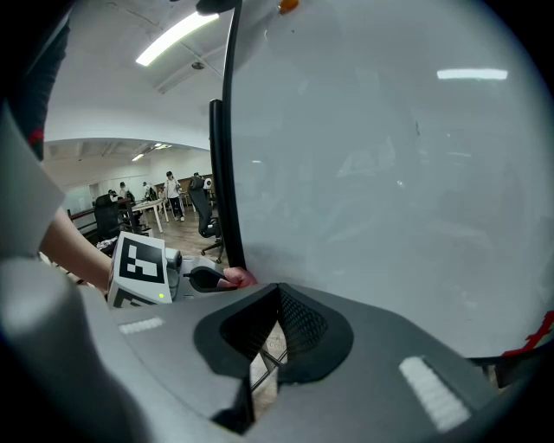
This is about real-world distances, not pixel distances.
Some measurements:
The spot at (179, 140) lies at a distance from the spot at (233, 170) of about 3.96 metres.
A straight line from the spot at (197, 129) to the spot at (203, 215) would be 3.31 metres long.
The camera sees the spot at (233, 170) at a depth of 0.24 metres.
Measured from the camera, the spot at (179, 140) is 2.57 metres away.
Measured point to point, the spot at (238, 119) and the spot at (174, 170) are 6.74 metres apart.
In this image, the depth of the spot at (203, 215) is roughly 1.63 metres.
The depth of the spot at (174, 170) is 4.65 metres.
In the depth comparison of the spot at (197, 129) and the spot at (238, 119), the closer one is the spot at (238, 119).
